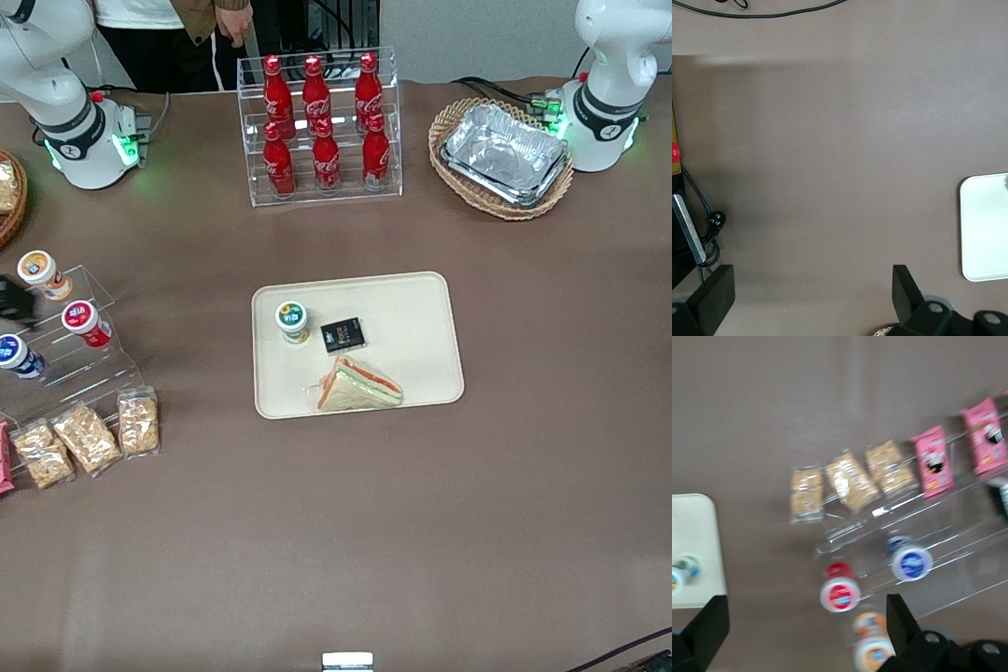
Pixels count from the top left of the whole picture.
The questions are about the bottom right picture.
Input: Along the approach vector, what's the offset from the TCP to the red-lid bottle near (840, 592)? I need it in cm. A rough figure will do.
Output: It's 26 cm.
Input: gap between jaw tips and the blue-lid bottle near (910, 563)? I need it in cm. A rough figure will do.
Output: Close to 30 cm.
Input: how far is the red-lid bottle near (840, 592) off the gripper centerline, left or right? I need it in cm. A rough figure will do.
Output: Looks like 3 cm to the right.
